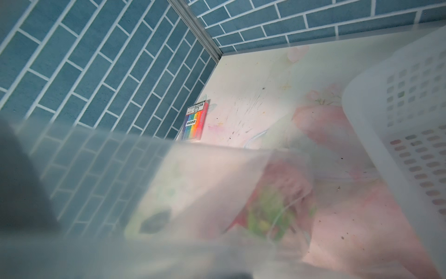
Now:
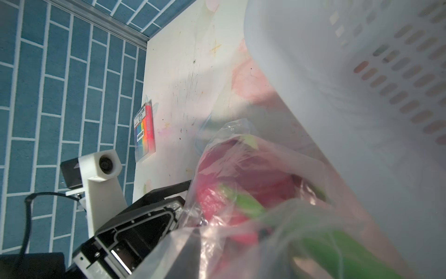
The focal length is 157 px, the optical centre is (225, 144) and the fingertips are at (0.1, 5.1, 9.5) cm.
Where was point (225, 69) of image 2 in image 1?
[290, 104]
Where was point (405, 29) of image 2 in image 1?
[429, 131]
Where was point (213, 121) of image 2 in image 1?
[267, 136]
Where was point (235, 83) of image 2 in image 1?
[296, 116]
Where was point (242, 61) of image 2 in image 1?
[307, 105]
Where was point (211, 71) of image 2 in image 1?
[277, 101]
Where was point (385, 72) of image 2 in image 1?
[410, 151]
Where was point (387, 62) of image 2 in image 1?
[413, 145]
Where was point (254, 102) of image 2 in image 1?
[308, 136]
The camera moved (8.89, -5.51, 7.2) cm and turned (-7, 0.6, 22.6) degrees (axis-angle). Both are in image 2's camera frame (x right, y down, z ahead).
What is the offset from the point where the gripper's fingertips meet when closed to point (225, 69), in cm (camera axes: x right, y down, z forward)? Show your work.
In image 1: (290, 104)
Lens distortion: small
With the camera's turn undone = (290, 104) rotated by (7, -0.6, -22.6) degrees = (266, 60)
Parallax in x = 266 - 225 = 41 px
Pixels from centre = 266 - 225 = 41 px
Depth = (focal length * move right - pixels from centre * move ahead) / parallax = (157 * 8.89 - 41 * 7.2) / 41 = (1395.73 - 295.2) / 41 = 1100.53 / 41 = 26.8 cm
Right of the camera ≈ 0.1 cm
Down from the camera ≈ -11.9 cm
Offset = (right, down, depth) - fingertips = (0.1, -11.9, 26.8) - (0.1, 5.1, 9.5) = (0.0, -17.0, 17.3) cm
Between the fingers? no
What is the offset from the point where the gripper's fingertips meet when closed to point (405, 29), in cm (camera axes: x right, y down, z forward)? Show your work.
In image 1: (429, 131)
Lens distortion: small
With the camera's turn undone = (429, 131) rotated by (7, -0.6, -22.6) degrees = (410, 32)
Parallax in x = 410 - 405 = 5 px, too small to triangulate
Estimated depth ≈ 12.8 cm
Right of the camera ≈ 14.7 cm
Down from the camera ≈ -8.8 cm
Offset = (right, down, depth) - fingertips = (14.7, -8.8, 12.8) - (0.1, 5.1, 9.5) = (14.6, -13.9, 3.3) cm
Between the fingers? no
